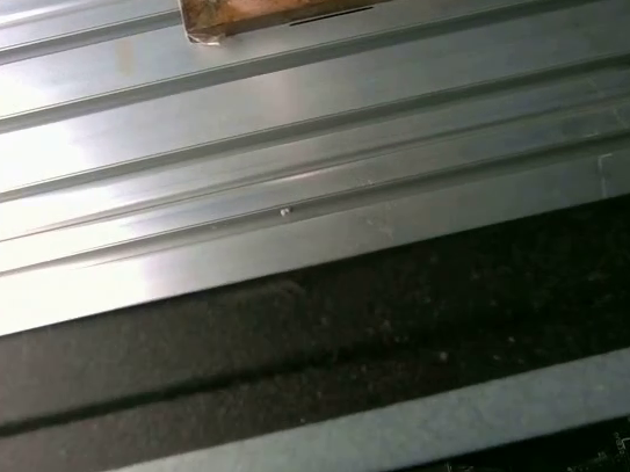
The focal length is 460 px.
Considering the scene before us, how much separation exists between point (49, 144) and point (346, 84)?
0.154m

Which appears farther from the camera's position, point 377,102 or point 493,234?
point 377,102

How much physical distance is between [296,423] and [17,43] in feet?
0.941

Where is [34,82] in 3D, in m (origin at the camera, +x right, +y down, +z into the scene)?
(-0.147, -0.080, 0.242)

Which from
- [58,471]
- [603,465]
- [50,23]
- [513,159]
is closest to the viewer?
[58,471]

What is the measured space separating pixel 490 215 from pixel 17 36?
0.264 metres

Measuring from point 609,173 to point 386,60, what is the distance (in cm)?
12.2

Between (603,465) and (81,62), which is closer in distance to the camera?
(603,465)

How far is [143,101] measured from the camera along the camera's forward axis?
237 mm

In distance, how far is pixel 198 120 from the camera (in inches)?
9.20

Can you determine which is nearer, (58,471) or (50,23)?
(58,471)

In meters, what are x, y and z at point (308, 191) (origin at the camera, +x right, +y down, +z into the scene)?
(-0.003, -0.021, 0.225)

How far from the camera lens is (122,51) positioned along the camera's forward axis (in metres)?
0.243

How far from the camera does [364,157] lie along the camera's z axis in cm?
22.7

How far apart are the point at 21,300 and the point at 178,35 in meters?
0.156

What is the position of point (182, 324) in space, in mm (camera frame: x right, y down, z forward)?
(-11, 8, 39)

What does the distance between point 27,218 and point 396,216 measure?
183mm

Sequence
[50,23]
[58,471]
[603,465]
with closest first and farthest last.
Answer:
[58,471] → [603,465] → [50,23]

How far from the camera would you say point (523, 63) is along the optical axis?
23.2 cm

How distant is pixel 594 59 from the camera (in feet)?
0.757

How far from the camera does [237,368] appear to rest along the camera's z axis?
39 millimetres

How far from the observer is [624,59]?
23.0 cm

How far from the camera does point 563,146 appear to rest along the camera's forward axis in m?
0.224
